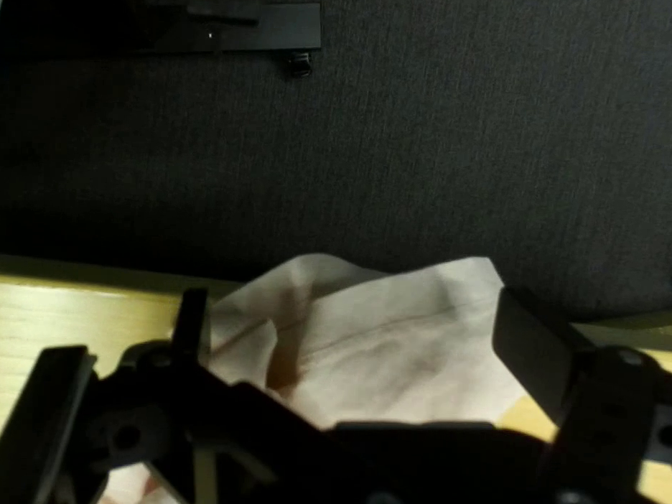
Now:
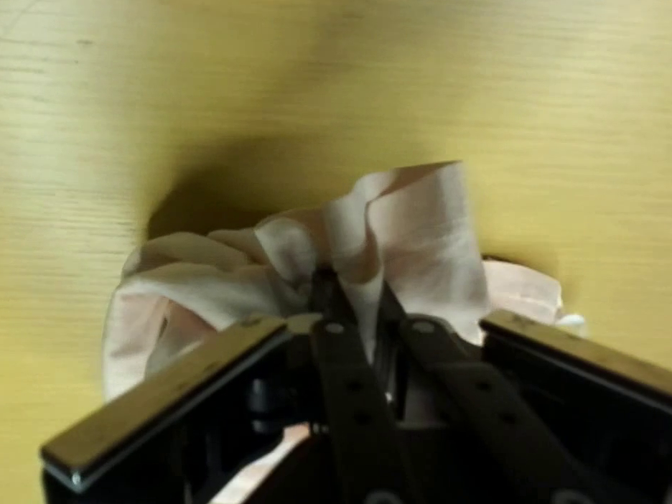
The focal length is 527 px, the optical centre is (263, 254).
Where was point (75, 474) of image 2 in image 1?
on the gripper
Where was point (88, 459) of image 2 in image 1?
on the gripper
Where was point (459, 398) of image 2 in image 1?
on the gripper
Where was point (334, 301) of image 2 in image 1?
on the gripper
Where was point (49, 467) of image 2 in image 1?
on the gripper
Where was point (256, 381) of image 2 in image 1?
on the gripper
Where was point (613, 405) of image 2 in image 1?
on the gripper
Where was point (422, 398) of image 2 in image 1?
on the gripper
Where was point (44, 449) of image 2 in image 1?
on the gripper
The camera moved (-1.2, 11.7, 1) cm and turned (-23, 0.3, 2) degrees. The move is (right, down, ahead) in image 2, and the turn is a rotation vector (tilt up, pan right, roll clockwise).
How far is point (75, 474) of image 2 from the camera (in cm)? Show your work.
Same point in image 1: it moves with the camera, so can't triangulate
Estimated depth ≈ 8.0 cm
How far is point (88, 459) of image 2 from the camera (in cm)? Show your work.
Same point in image 1: it moves with the camera, so can't triangulate
Estimated depth ≈ 8.3 cm
